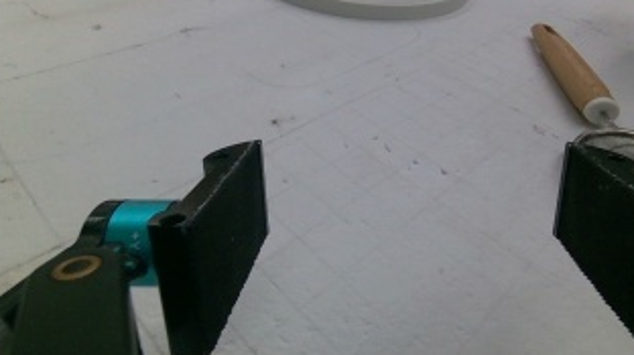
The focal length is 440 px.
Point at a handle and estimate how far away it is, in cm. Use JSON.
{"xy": [586, 92], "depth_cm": 25.6}
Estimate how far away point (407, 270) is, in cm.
17.0
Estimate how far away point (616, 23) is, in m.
0.402
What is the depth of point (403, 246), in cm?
17.8
